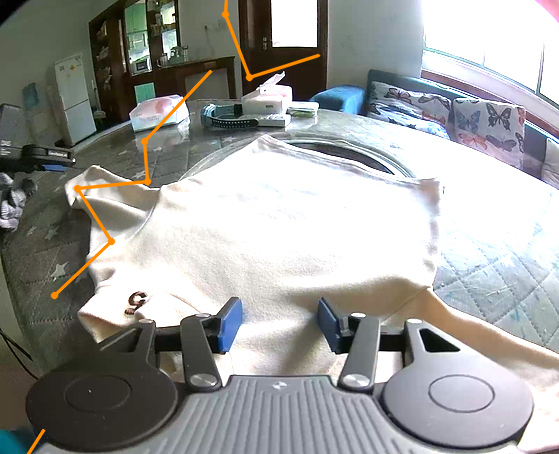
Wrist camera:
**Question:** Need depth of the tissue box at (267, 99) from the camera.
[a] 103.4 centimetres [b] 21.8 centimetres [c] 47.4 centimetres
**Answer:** [c]

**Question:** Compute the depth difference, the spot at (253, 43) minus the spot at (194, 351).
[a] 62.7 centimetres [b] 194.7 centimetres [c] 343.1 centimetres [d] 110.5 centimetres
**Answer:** [b]

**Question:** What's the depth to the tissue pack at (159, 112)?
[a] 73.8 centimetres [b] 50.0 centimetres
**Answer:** [b]

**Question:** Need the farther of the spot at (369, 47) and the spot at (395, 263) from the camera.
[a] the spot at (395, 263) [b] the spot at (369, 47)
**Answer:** [b]

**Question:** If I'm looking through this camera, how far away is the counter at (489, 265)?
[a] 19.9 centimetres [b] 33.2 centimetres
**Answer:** [a]

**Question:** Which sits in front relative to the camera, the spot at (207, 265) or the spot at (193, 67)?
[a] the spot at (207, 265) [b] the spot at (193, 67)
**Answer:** [a]

